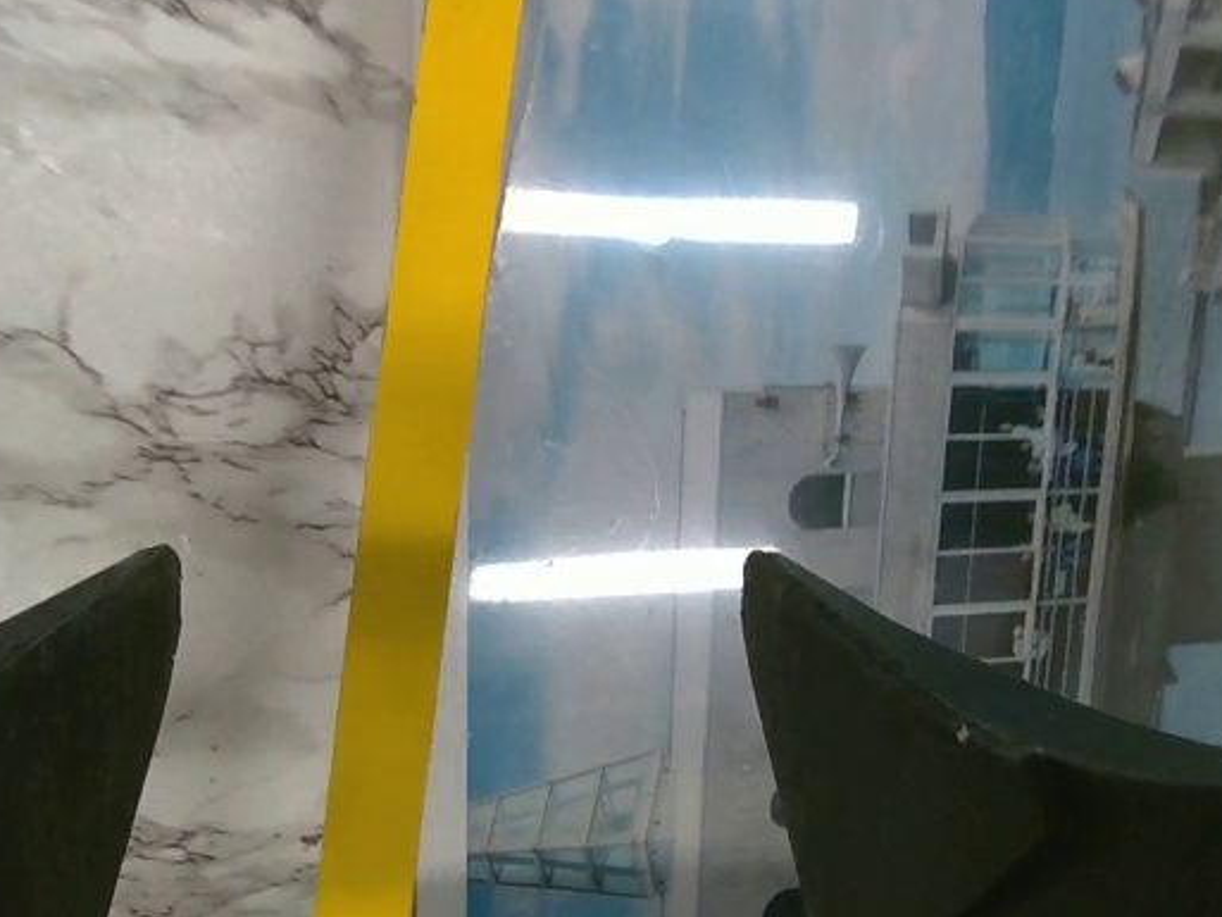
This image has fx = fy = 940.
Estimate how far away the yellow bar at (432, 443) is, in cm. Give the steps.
Actual span: about 1.8 cm
Edge pixels: (373, 436), (467, 448)
Span in pixels = sqrt((467 - 373)^2 + (448 - 436)^2) = 95 px
Distance from the camera = focal length * actual span / span in pixels = 940 * 1.8 / 95 = 17.8 cm
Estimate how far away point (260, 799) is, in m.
0.25
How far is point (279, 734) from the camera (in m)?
0.25
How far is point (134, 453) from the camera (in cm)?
23.3
